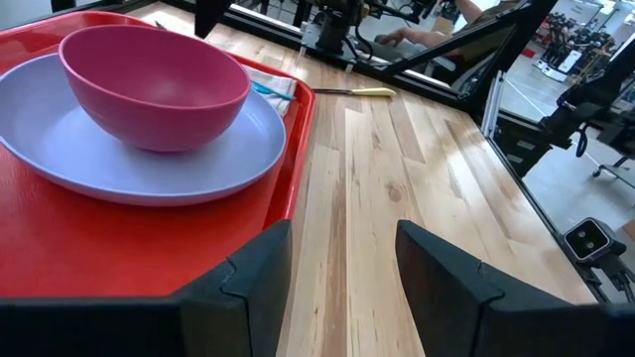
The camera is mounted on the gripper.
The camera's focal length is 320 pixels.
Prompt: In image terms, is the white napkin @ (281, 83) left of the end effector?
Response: Yes.

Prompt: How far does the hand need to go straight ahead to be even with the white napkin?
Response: 42.3 centimetres.

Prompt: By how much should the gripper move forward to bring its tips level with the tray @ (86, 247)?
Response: 9.5 centimetres.

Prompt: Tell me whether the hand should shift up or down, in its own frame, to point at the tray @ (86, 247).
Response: Down.

